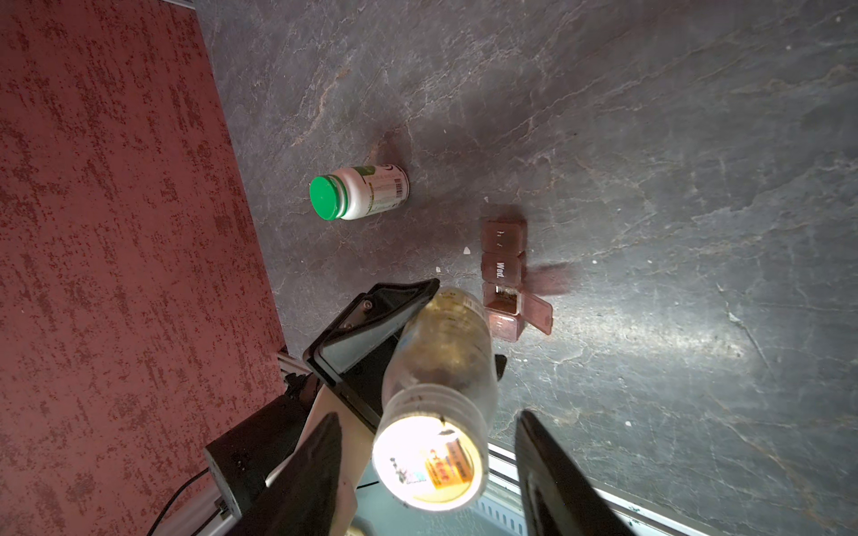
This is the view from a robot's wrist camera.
### which way do i move the gripper sideways to get away from the green cap seen at [326, 198]?
right

### Answer left or right: which side of the bottle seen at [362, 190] is the hand on in the photo?
right

### If the gripper moves 400 mm straight forward, do its fingertips overshoot the position level with the green cap seen at [326, 198]? (yes/no)
Yes.

